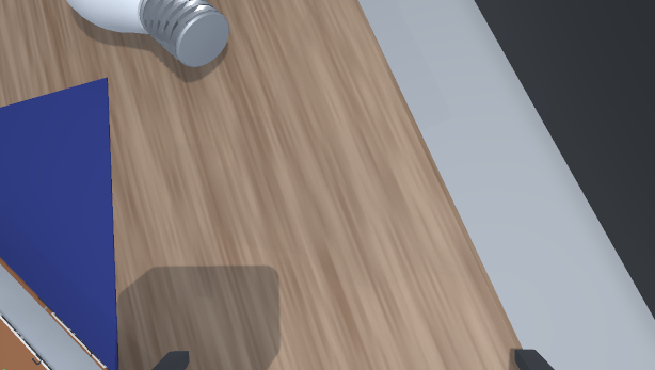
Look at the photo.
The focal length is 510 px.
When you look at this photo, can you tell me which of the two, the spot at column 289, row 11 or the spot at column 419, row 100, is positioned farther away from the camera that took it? The spot at column 419, row 100 sits farther back.
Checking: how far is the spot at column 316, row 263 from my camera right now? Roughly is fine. 20 cm, roughly.
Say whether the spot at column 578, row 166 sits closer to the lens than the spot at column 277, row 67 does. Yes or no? No.
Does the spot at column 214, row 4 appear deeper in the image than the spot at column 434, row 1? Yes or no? No.
